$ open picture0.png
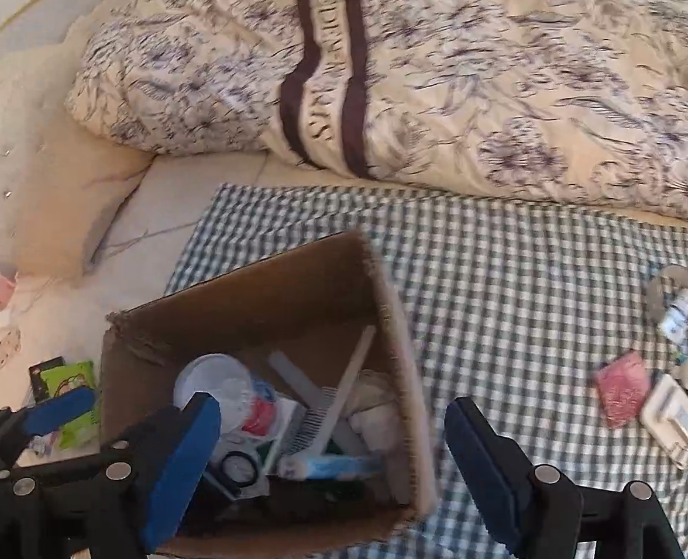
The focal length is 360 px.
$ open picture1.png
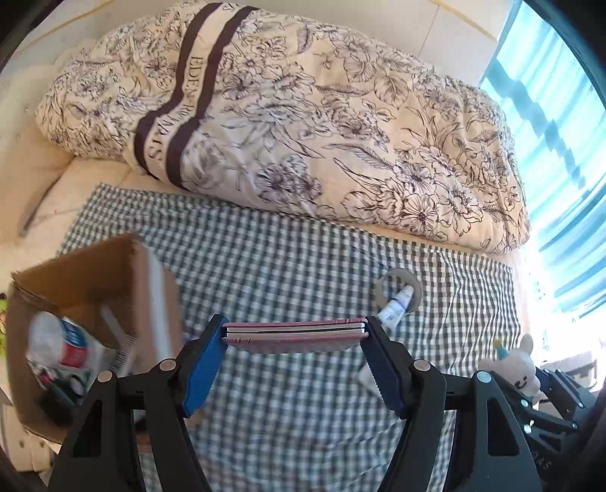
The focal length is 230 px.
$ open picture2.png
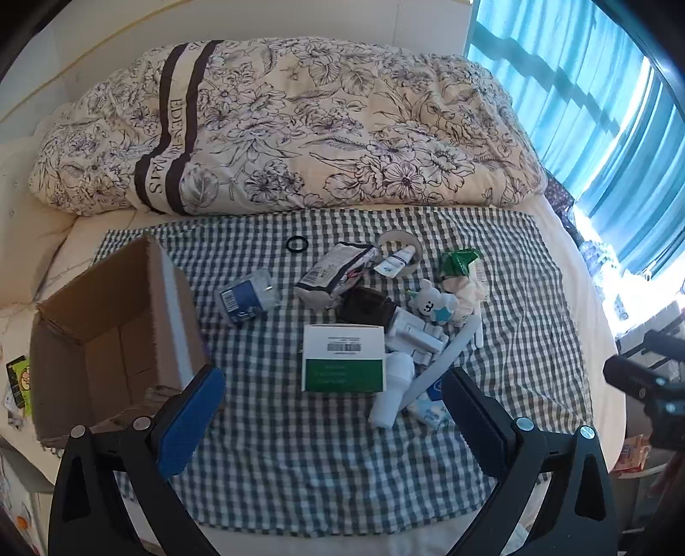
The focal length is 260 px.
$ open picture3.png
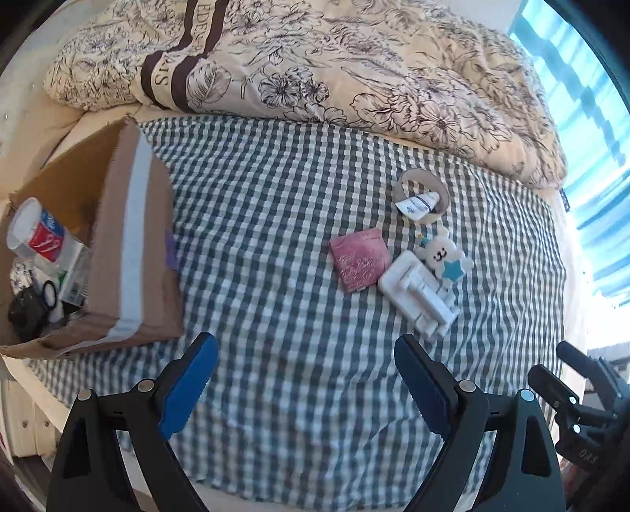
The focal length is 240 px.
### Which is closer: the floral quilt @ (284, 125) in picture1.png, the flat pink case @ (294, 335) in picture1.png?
flat pink case

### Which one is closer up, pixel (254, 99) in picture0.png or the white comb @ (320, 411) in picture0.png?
white comb @ (320, 411) in picture0.png

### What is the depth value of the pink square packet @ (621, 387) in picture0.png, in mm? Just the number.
275

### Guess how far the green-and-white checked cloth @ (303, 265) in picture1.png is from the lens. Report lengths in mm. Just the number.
366

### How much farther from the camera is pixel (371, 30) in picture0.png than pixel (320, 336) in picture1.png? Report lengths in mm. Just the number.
382

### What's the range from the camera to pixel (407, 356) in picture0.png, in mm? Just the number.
247

